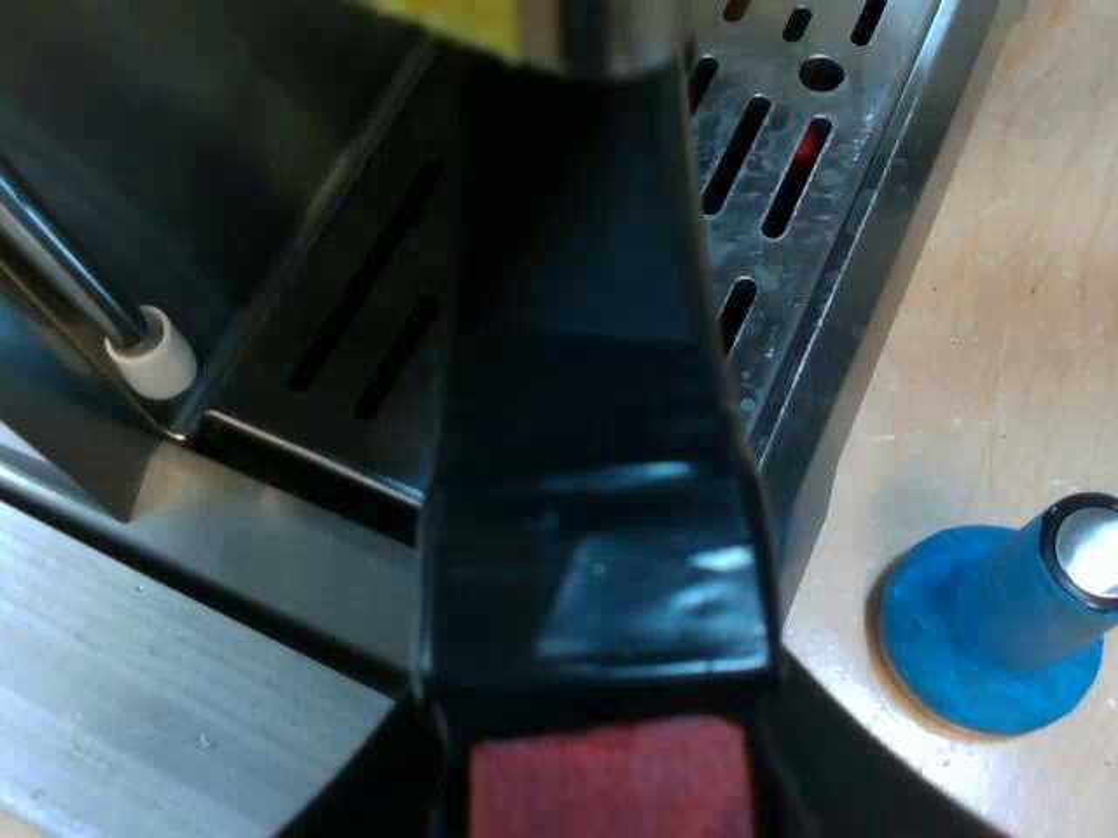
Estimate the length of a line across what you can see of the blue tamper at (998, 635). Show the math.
True size ≈ 4.9 cm
Opposite edges: (998, 528), (998, 732)
Size in pixels = 732 - 528 = 204 px
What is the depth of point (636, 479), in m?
0.083
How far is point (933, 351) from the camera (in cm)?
29.9
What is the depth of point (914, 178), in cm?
25.7
